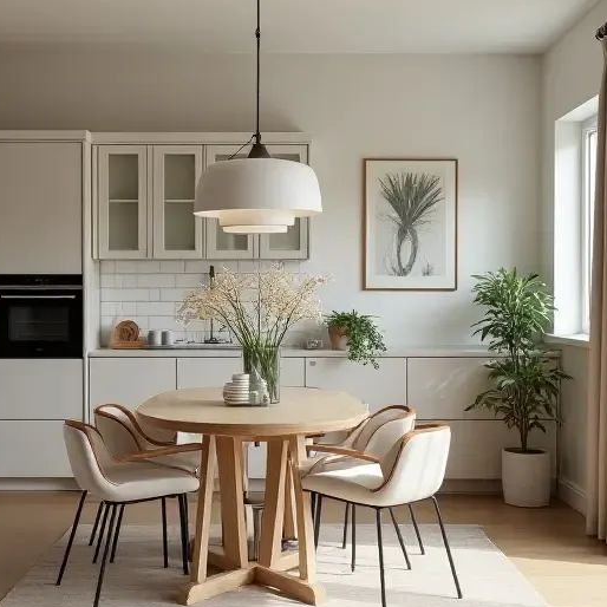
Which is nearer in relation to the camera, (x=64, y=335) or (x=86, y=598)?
(x=86, y=598)

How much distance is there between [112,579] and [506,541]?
80.1 inches

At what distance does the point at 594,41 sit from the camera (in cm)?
637

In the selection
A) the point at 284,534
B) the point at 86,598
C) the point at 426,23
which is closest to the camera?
the point at 86,598

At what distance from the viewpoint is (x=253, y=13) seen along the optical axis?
256 inches

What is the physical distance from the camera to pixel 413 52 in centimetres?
757

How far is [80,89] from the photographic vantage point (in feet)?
24.5

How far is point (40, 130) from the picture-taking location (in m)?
7.17

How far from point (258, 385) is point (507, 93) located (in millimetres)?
3729

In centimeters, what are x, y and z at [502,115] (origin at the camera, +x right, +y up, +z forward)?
(130, 123, 762)

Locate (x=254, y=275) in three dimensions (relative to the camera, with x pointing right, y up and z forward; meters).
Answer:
(-0.30, 0.16, 6.86)

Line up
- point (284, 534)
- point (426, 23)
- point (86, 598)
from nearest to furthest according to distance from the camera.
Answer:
point (86, 598) → point (284, 534) → point (426, 23)

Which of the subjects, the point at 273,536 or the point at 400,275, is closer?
the point at 273,536

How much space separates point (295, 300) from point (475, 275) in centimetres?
310

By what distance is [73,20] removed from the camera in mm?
6610

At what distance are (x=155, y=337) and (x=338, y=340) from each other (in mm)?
1158

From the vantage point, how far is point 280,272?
4.67 m

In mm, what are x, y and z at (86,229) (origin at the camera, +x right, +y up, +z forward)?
(-1335, 452, 6978)

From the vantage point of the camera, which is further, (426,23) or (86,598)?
(426,23)

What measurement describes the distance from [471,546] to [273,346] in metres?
1.53

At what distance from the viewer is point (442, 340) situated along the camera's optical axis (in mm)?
7558

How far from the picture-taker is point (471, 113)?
300 inches

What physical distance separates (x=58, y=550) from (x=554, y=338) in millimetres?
3320
